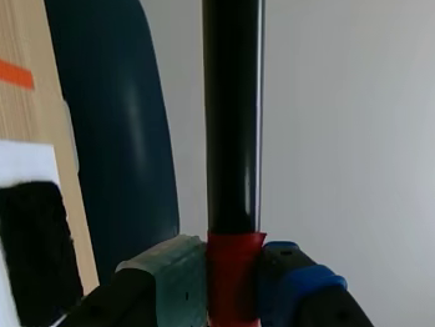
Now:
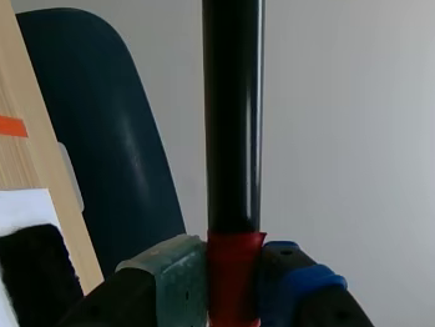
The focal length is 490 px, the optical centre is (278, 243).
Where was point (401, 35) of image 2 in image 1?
[415, 44]
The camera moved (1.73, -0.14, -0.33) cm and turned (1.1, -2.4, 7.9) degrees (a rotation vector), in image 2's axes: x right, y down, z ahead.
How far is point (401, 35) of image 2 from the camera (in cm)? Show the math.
Same point in image 1: (415, 44)
Lens distortion: small
Without the rotation = (415, 44) rotated by (-1.1, 2.4, -7.9) degrees = (408, 34)
Parallax in x = 408 - 401 = 7 px, too small to triangulate
Estimated depth: about 129.0 cm
